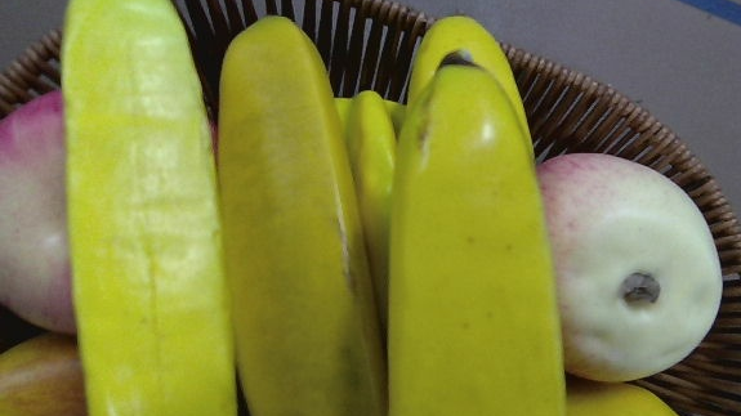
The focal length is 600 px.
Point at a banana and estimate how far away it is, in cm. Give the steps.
Pixel: (477, 368)
Opposite edges: (391, 294), (554, 294)
Apparent size = 554 − 391 = 163 px
Physical size ≈ 3.0 cm
Depth = focal length × physical size / apparent size = 600 × 3.0 / 163 = 11.0 cm
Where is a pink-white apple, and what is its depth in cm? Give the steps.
Pixel: (632, 240)
Opposite edges: (620, 159), (651, 373)
Apparent size = √((651 − 620)² + (373 − 159)²) = 216 px
Physical size ≈ 7.1 cm
Depth = focal length × physical size / apparent size = 600 × 7.1 / 216 = 19.7 cm
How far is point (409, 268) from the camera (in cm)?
11.1
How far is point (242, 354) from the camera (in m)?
0.15
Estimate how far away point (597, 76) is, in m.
0.27
